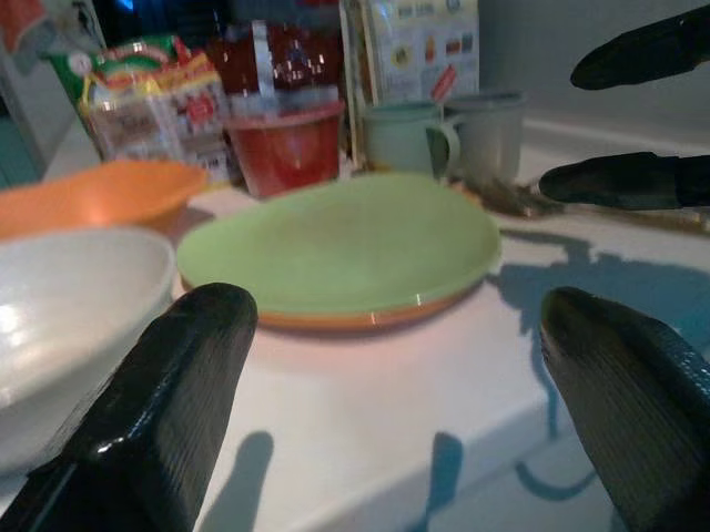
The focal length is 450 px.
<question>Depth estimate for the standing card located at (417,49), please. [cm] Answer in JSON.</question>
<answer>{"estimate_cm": 48.9}</answer>
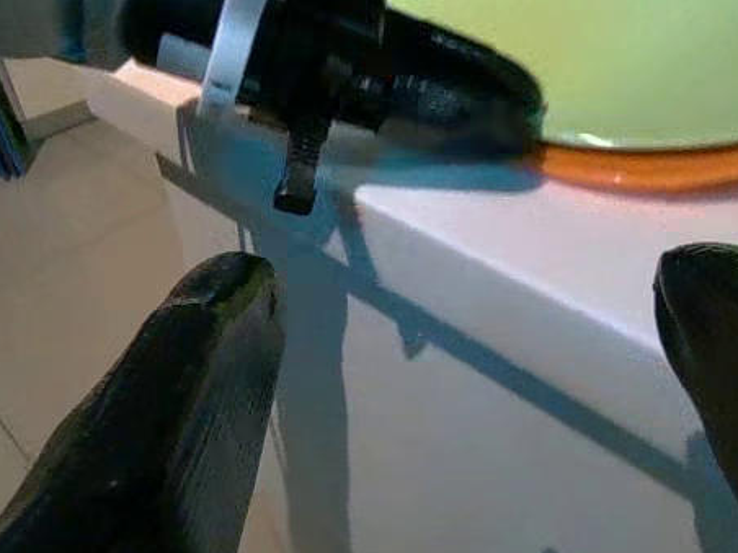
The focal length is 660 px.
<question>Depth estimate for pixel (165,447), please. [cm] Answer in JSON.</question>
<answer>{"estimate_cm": 6.3}</answer>
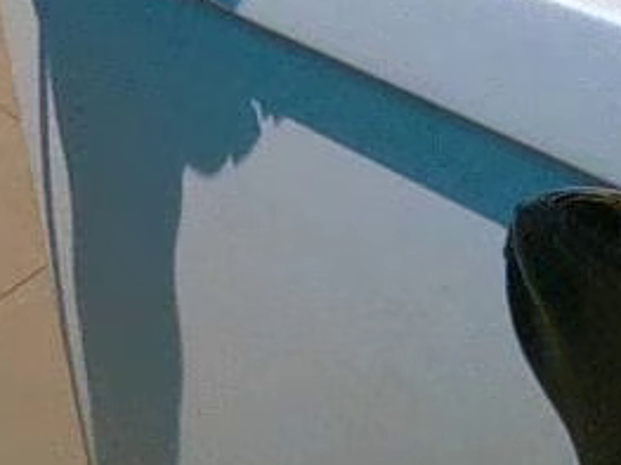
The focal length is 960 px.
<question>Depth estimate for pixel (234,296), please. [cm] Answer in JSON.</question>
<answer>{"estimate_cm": 35.8}</answer>
